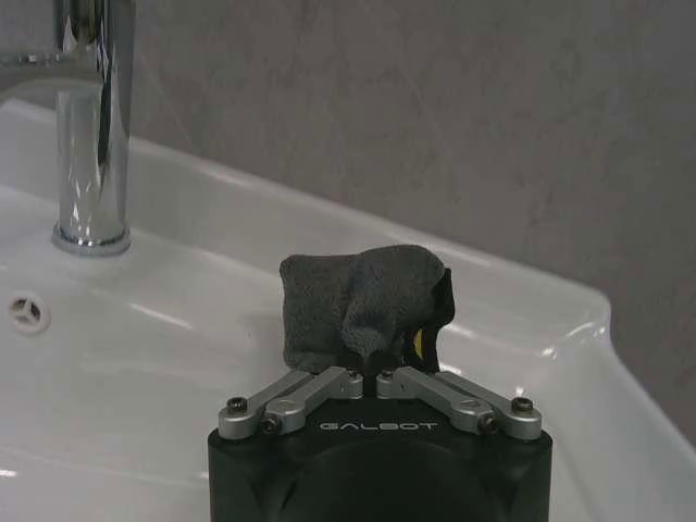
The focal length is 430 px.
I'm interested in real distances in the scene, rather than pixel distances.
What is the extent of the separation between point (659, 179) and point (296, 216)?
0.283 meters

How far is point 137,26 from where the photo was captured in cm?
30.9

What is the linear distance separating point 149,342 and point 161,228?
11.0cm

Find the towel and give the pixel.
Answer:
(355, 299)

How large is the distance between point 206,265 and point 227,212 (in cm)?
4.6

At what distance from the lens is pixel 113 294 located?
0.274 metres

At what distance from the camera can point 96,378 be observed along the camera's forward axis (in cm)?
26.1

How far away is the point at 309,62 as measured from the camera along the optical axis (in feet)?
1.016

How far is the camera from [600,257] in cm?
35.1

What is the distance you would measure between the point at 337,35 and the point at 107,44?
15.0 centimetres

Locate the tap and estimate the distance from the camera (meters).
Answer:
(91, 131), 0.260 meters

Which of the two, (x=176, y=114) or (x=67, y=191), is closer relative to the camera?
(x=67, y=191)

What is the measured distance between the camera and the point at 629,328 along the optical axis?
0.375 meters

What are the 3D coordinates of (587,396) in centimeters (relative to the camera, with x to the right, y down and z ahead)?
(17.5, 9.5, 29.7)

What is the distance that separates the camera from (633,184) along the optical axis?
325 mm

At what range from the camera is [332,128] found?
12.88 inches

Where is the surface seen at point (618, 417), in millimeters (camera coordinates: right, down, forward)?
(182, 101, 274)

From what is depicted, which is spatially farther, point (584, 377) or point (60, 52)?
point (584, 377)
